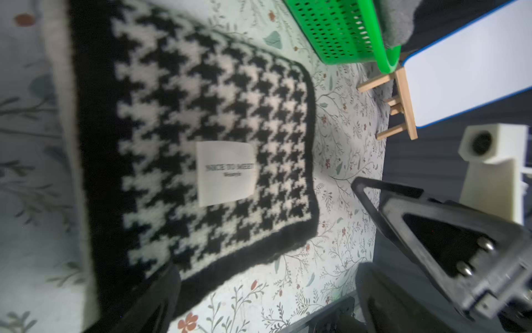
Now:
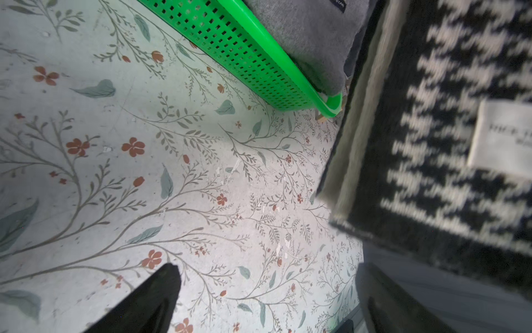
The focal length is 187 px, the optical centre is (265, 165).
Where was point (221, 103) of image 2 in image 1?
[270, 32]
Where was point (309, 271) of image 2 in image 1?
[325, 238]
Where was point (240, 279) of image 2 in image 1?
hidden
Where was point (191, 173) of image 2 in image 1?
hidden
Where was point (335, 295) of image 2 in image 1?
[343, 270]
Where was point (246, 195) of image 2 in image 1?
hidden
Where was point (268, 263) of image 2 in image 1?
hidden
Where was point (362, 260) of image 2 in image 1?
[372, 247]
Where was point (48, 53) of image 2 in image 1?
out of view
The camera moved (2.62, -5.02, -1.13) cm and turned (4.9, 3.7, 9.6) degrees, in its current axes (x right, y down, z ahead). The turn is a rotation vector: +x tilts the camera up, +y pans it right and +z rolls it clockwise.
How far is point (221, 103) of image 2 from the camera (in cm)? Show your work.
Same point in image 1: (270, 32)
Lens distortion: small, but non-square pixels can throw off triangulation
Estimated depth ≈ 24.6 cm
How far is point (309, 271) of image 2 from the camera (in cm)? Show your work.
Same point in image 1: (325, 238)
Lens distortion: small, but non-square pixels can throw off triangulation
Estimated depth ≈ 35.1 cm
